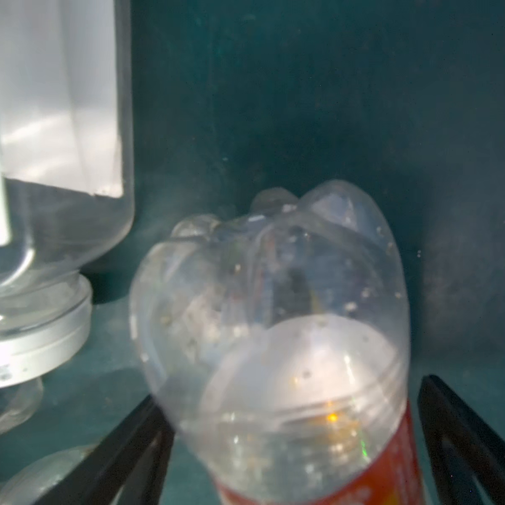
left-right and up-down from the tool axis to the squarish white-capped bottle at (8, 156): left by 6.2 cm, up by 7.3 cm
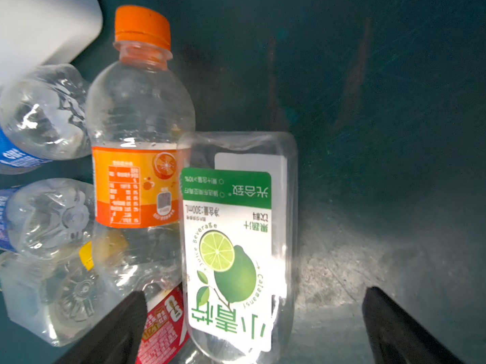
left-right and up-down from the tool axis to the orange-capped bottle at (140, 108): left by 5.6 cm, up by 6.1 cm
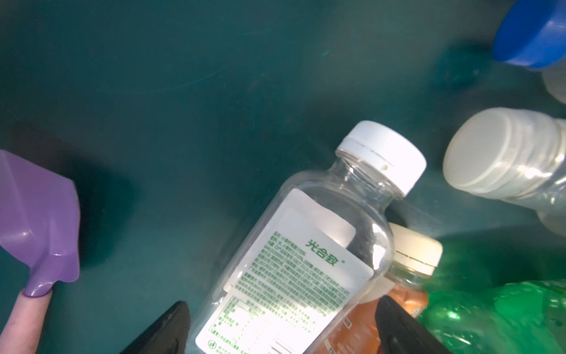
left-right and up-down from the tool axis to the white-capped bottle at (305, 263): right by 1.4 cm, up by 1.6 cm
